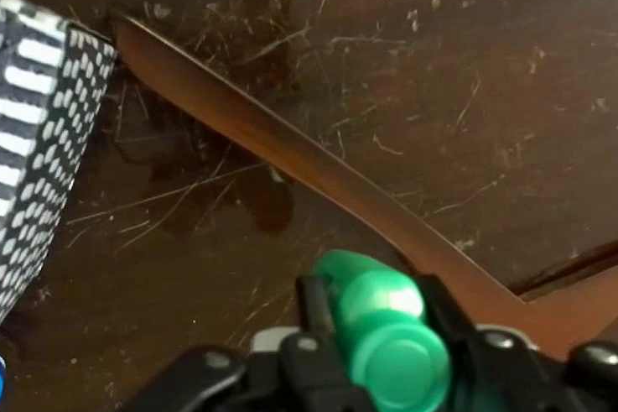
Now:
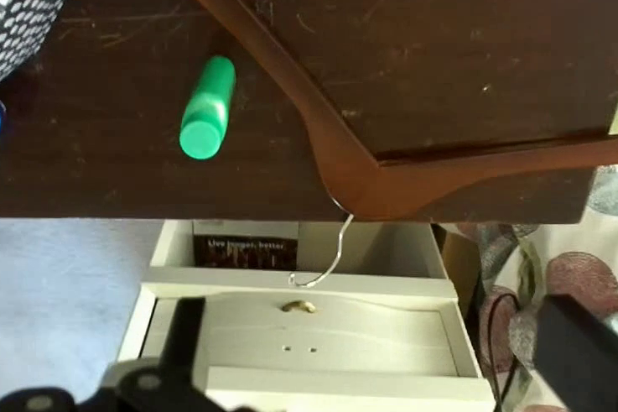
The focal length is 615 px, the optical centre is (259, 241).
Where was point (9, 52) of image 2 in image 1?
[15, 272]
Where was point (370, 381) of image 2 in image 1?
out of view
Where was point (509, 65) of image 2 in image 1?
out of view
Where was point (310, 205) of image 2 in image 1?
hidden
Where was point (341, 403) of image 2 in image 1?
out of view
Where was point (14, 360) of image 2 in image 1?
out of view
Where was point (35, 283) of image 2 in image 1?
out of view
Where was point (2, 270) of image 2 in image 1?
out of view
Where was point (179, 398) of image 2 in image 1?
on the gripper
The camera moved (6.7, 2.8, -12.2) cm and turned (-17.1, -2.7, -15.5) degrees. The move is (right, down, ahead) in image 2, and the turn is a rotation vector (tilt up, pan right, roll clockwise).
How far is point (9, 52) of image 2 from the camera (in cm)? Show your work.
Same point in image 1: (15, 272)
Lens distortion: small
Corrected for the turn = (15, 272) rotated by (17.1, 2.7, 15.5) degrees = (63, 23)
Shift in x = 63 - 9 = 54 px
Pixels from centre = 63 - 259 = -196 px
Depth = (focal length * move right - pixels from centre * move ahead) / shift = (615 * 6.7 - (-196) * (-12.2)) / 54 = (4120.5 - 2391.2) / 54 = 1729.3 / 54 = 32.0 cm
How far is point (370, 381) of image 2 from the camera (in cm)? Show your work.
Same point in image 1: out of view, so can't triangulate
Depth ~ 82.1 cm
